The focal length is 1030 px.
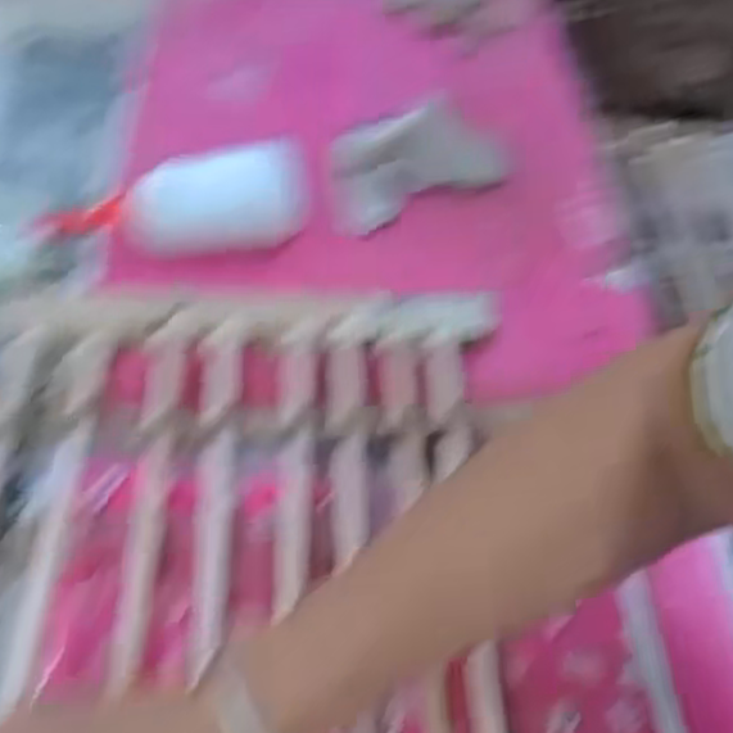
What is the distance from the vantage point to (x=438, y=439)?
553 millimetres

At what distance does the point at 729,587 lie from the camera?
1.642ft

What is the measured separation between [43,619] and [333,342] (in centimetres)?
21.6

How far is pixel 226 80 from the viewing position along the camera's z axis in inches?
31.98

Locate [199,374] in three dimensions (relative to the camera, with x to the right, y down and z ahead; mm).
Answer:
(-93, 4, 580)

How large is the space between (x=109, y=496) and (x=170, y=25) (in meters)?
0.43

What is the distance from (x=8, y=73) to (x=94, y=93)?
65 millimetres

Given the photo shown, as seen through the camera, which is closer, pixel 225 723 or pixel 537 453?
pixel 225 723

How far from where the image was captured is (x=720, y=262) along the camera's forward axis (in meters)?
1.12

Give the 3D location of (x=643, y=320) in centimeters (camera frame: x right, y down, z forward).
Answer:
(17.4, -2.9, 64.3)

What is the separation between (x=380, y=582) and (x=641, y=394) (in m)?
0.13

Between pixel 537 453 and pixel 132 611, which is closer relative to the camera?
pixel 537 453

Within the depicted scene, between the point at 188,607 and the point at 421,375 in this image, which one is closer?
the point at 188,607

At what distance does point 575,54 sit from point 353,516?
120.2cm

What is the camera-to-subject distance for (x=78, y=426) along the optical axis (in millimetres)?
552

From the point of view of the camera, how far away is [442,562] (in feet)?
1.34

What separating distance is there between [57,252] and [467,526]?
0.37m

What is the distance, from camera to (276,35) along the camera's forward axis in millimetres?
843

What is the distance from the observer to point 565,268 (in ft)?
2.20

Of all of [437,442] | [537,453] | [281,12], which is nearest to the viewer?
[537,453]

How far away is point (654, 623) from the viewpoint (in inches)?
19.80

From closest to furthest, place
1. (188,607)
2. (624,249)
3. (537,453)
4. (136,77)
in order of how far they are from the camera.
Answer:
(537,453), (188,607), (624,249), (136,77)

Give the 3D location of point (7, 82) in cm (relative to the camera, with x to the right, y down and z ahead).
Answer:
(-27.1, -21.4, 76.2)
